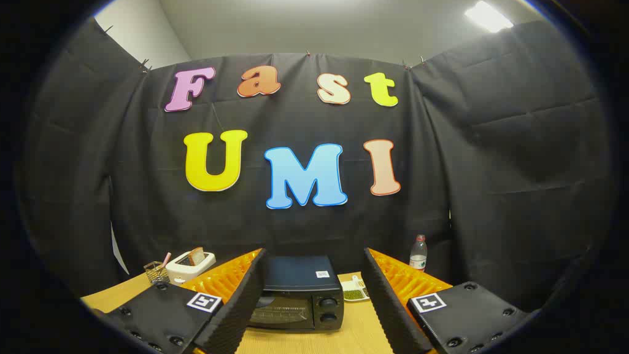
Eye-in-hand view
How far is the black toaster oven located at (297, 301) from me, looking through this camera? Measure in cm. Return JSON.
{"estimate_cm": 33.2}

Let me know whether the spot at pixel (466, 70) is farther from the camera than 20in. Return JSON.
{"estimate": true}

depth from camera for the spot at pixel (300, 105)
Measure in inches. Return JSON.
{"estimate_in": 37.7}

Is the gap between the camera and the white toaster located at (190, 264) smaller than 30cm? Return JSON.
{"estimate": false}

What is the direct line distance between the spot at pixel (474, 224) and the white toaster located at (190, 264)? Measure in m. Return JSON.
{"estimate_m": 1.080}

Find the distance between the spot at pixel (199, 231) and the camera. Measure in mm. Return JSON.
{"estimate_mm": 743}

